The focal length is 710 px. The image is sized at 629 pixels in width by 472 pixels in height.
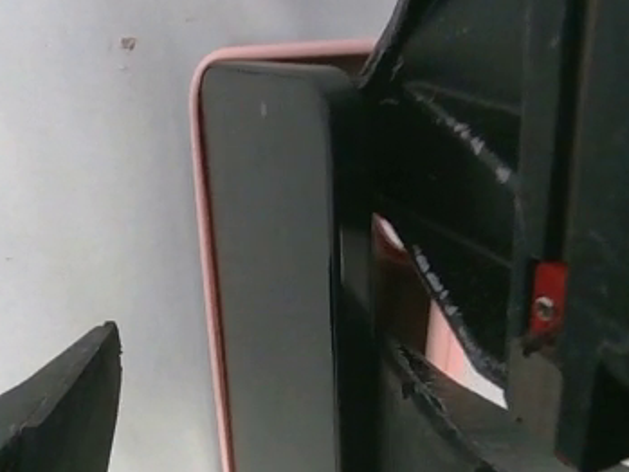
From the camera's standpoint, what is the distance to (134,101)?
19.5 centimetres

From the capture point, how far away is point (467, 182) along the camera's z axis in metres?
0.102

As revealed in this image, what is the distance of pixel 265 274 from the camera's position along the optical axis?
151 millimetres

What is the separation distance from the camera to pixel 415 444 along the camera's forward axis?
0.336ft

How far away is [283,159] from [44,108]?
100mm

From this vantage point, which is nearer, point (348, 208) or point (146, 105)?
point (348, 208)

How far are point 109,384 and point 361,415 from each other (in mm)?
50

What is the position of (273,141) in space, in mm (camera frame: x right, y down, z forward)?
(-8, -18, 136)

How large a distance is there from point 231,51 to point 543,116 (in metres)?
0.140

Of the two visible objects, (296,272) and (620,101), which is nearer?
(620,101)

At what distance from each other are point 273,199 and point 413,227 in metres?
0.035

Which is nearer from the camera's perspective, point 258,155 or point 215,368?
point 258,155

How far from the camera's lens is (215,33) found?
0.191 meters

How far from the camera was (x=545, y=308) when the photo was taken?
0.225ft

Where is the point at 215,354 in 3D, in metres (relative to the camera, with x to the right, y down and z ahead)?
(-0.029, 0.035, 0.203)

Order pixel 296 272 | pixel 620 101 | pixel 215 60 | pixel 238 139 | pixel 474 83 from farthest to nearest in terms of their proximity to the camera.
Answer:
pixel 215 60 → pixel 238 139 → pixel 296 272 → pixel 474 83 → pixel 620 101

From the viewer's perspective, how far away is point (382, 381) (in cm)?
12.4

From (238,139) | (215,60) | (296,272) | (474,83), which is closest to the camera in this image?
(474,83)

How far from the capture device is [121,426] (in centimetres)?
21.1

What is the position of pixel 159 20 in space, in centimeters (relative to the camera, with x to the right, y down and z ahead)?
(-4.3, -5.9, 19.1)

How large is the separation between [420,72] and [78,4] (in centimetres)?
12.1

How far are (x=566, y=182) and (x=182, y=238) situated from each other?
15.0 centimetres

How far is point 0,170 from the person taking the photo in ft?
0.660
